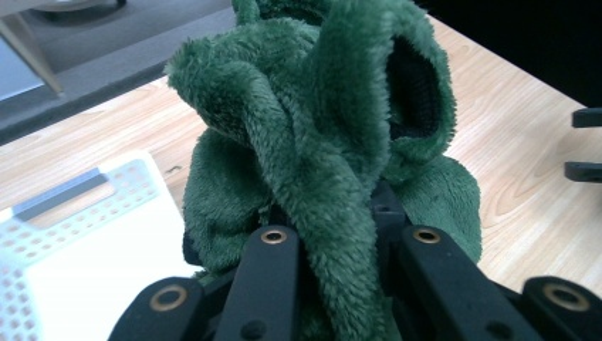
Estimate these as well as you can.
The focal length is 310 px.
When the white perforated plastic basket at (77, 242) and the light wooden bench at (527, 171) are compared by distance to the camera, the closer is the white perforated plastic basket.
The Euclidean distance from the point at (533, 138) to the white perforated plastic basket at (77, 242) measures 23.3 in.
The front-to-back separation from the point at (533, 138) back to the point at (162, 33) is 41.7 in.
The point at (81, 321) sits 11.7 in from the camera.
The camera is separated from the point at (119, 166) by 12.2 in.
The distance from the camera to the point at (3, 125) is 45.3 in.
From the camera, the point at (119, 198) is more distant than the point at (442, 213) by 9.1 in.
Taking depth into account, the point at (442, 213) and the light wooden bench at (527, 171) are 15.2 in apart.
